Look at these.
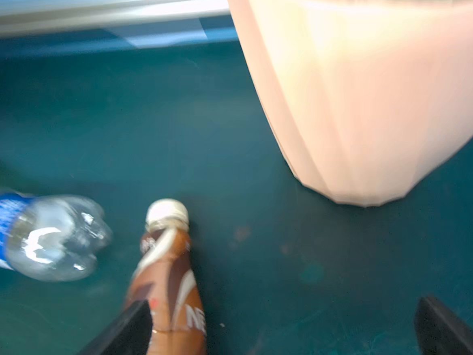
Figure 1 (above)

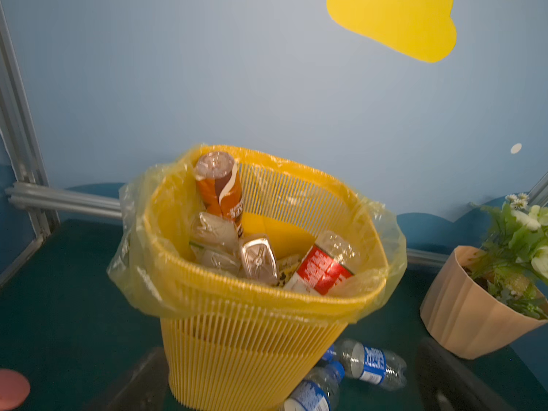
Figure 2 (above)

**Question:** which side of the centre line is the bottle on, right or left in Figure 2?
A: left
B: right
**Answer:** B

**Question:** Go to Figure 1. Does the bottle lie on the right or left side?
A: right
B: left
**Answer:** B

